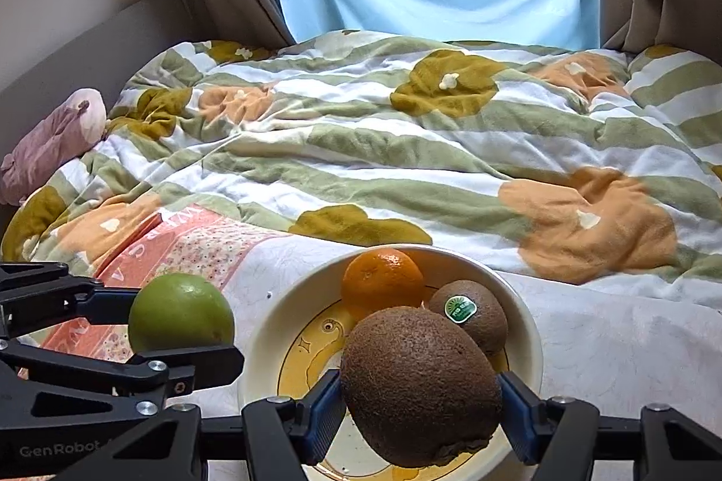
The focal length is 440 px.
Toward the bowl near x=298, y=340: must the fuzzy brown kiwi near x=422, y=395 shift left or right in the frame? left
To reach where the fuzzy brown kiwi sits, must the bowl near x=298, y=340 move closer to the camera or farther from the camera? closer
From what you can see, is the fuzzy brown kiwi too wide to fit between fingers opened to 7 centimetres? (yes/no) no
